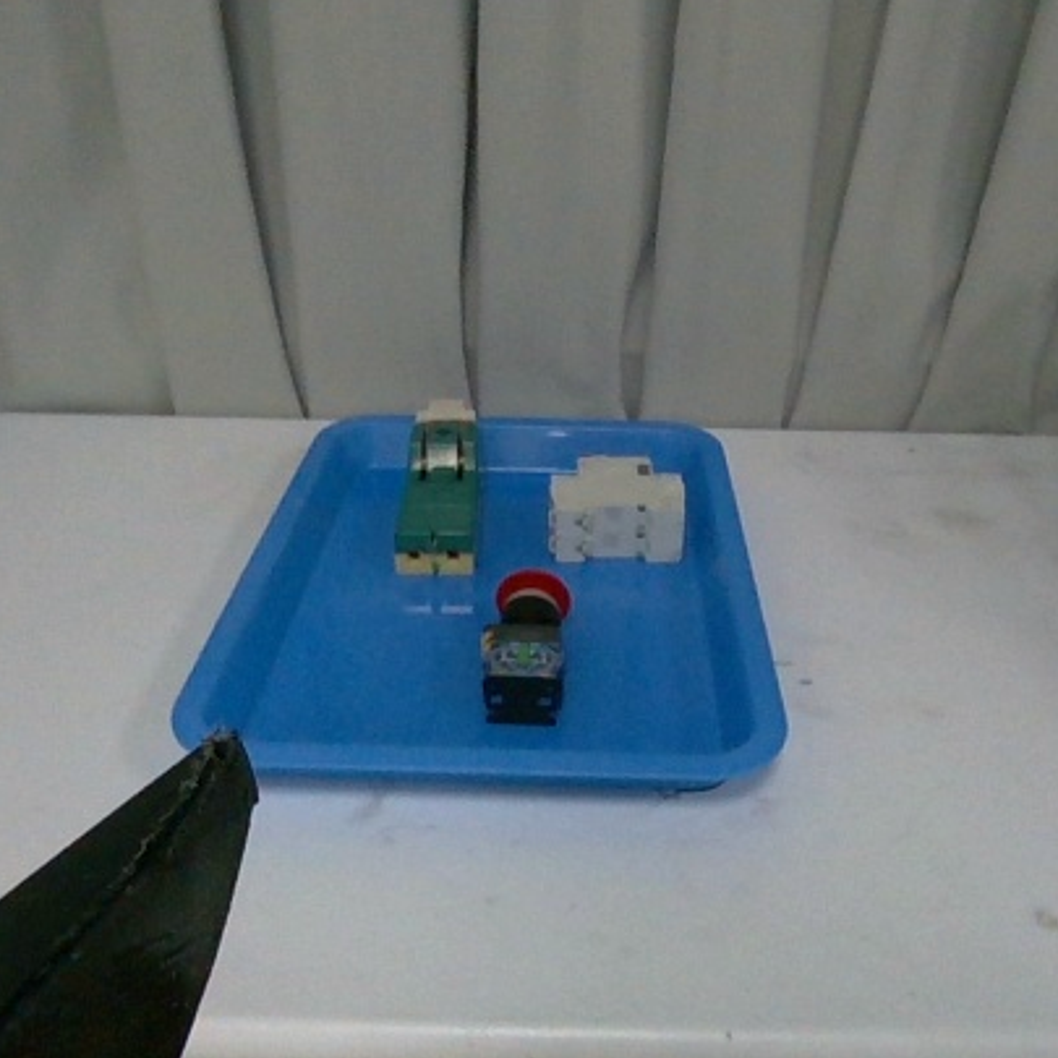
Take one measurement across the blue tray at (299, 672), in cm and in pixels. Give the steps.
Actual size ≈ 26.1 cm
Edges: (235, 589), (758, 610)
Size in pixels = √((758 - 235)² + (610 - 589)²) = 523 px
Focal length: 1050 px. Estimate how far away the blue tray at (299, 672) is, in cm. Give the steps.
Distance = focal length · actual size / size in pixels = 1050 · 26.1 / 523 = 52.4 cm
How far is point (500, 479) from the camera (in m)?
0.699
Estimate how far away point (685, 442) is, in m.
0.690
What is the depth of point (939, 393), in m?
0.734
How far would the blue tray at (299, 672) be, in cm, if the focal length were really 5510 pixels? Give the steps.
Distance = focal length · actual size / size in pixels = 5510 · 26.1 / 523 = 275.0 cm
